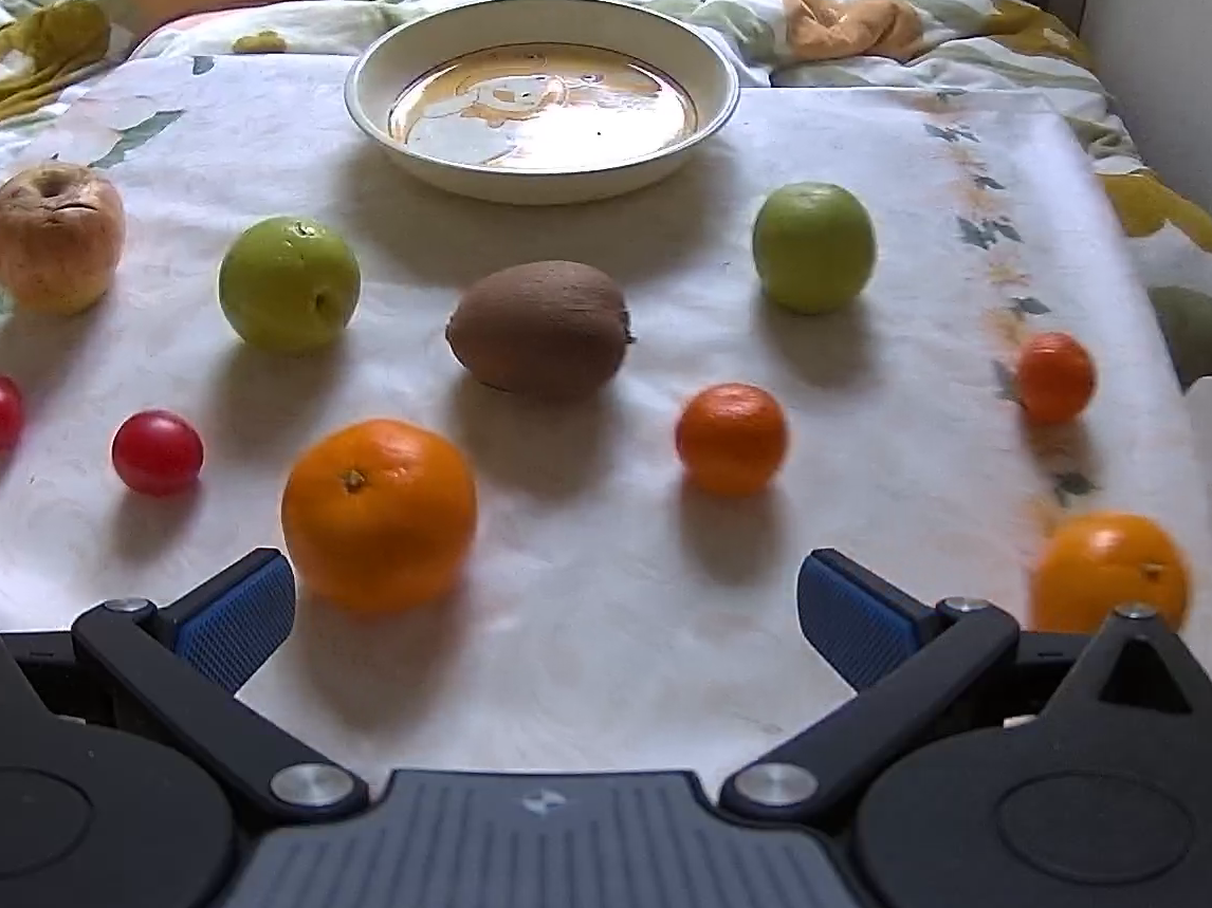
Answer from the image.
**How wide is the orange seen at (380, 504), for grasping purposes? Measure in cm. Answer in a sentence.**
The real-world width of the orange seen at (380, 504) is close to 5.5 cm.

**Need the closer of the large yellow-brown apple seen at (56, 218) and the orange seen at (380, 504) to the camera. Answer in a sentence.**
Between the large yellow-brown apple seen at (56, 218) and the orange seen at (380, 504), the one closer to the camera is the orange.

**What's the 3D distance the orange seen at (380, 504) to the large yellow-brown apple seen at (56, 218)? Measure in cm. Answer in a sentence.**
Taking depth into account, the orange seen at (380, 504) and the large yellow-brown apple seen at (56, 218) are 20.1 cm apart.

